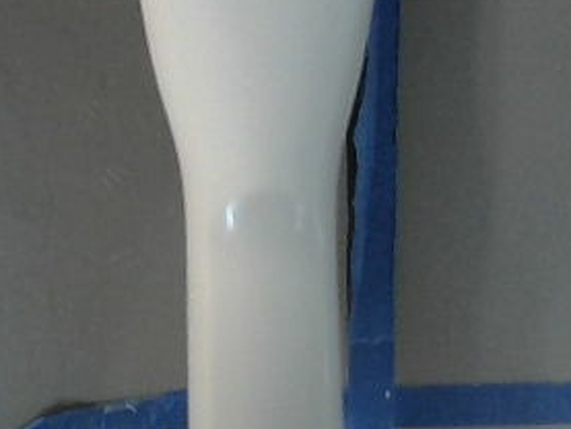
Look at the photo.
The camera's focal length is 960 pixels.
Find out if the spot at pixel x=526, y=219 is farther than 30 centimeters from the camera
No
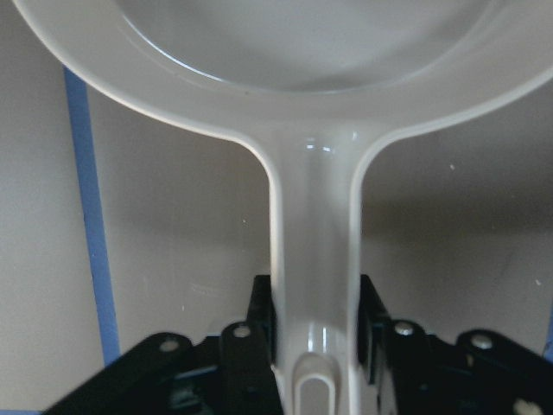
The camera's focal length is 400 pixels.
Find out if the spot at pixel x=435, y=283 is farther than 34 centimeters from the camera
No
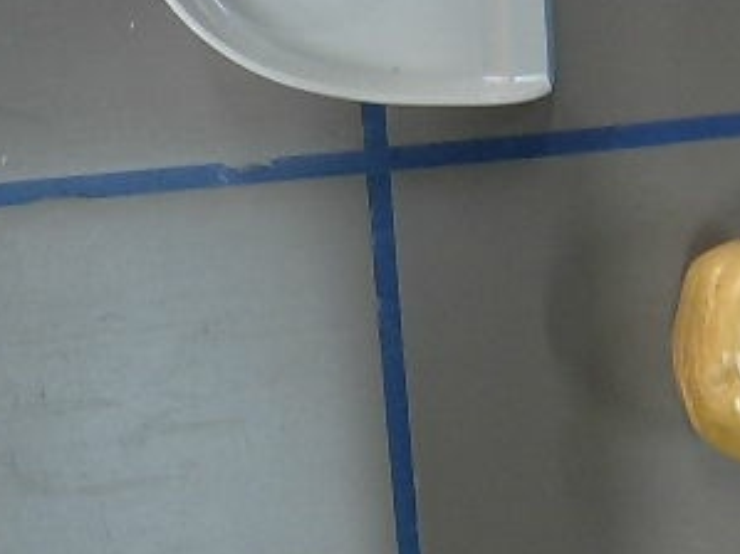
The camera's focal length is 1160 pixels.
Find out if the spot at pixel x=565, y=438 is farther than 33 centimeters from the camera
Yes
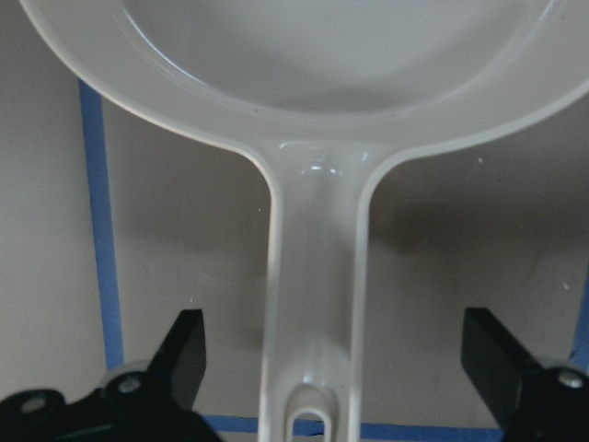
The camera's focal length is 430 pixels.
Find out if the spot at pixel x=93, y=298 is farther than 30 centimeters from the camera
No
